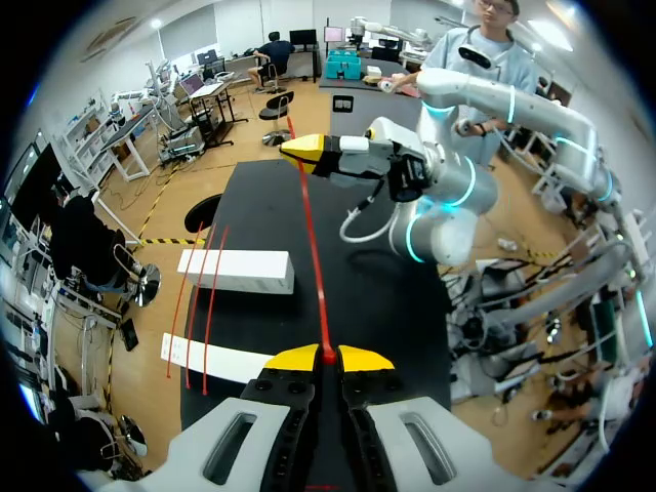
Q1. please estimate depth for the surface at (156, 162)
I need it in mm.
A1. 2095 millimetres

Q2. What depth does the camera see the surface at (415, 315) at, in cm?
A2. 50.4 centimetres

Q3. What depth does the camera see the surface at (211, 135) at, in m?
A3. 2.121 metres

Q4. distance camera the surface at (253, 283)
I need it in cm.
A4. 46.4 centimetres

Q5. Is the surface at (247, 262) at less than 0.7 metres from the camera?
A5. yep

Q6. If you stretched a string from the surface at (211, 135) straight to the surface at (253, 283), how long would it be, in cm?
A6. 263.4 centimetres

